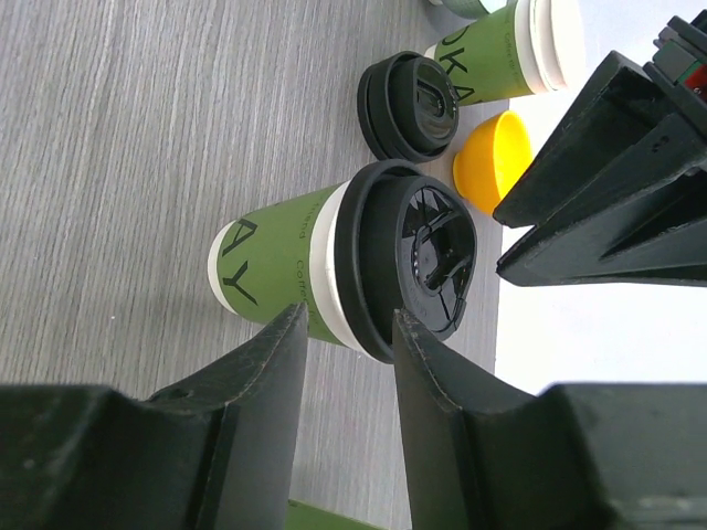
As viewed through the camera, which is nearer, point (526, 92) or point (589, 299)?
point (526, 92)

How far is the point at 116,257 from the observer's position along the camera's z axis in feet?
0.672

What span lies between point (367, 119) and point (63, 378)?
0.859ft

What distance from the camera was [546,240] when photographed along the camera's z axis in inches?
6.13

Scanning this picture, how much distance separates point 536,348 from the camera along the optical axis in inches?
21.31

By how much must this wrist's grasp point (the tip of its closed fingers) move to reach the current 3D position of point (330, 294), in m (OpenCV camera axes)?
(-0.006, -0.007, 0.015)

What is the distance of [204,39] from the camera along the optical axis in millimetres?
242

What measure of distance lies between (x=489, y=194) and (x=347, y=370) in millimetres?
222

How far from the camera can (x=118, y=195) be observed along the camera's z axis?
206 mm

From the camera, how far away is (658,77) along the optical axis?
0.137 meters

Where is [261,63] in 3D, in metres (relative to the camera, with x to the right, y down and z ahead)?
(-0.059, -0.127, 0.272)

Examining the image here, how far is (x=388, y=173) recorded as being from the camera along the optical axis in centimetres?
17.8

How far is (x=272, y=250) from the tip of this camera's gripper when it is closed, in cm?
5.9

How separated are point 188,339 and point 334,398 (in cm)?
12.6

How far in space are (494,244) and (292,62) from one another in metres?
0.347

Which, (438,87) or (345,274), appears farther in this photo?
(438,87)

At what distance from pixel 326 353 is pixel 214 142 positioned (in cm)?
16.0

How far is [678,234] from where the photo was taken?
0.139 m

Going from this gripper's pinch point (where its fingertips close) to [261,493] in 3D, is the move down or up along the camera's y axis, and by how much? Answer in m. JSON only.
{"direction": "down", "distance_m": 0.024}

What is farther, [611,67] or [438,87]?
[438,87]

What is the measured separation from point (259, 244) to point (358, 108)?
0.615 ft

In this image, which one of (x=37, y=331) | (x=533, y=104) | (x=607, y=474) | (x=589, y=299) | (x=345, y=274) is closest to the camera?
(x=607, y=474)

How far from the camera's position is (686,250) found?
0.143 metres

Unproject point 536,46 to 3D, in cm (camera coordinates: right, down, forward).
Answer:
(14.5, -17.4, 34.2)

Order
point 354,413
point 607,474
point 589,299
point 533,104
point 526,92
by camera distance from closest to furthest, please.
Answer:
point 607,474 → point 354,413 → point 526,92 → point 589,299 → point 533,104

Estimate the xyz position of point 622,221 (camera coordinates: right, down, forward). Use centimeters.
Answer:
(9.0, -1.4, 14.4)

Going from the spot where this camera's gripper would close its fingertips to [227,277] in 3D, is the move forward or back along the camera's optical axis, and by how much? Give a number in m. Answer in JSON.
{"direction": "forward", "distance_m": 0.074}
